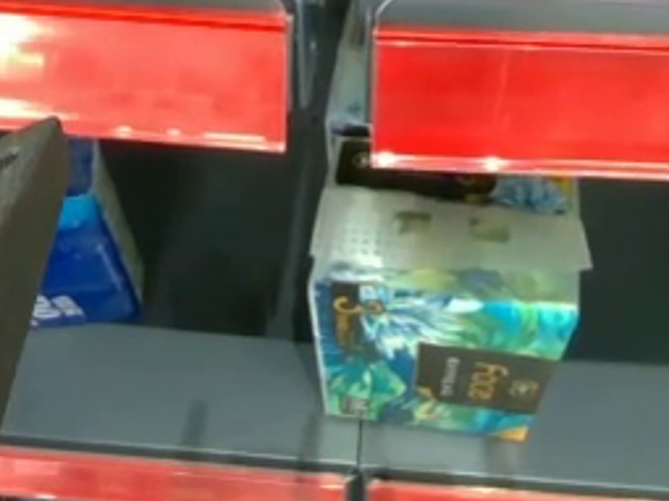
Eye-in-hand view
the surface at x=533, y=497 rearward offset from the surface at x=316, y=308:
0.122 m
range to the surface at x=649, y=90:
0.229 m
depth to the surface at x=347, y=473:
0.569 m
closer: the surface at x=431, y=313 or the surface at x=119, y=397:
the surface at x=431, y=313
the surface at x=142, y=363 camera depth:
0.602 m
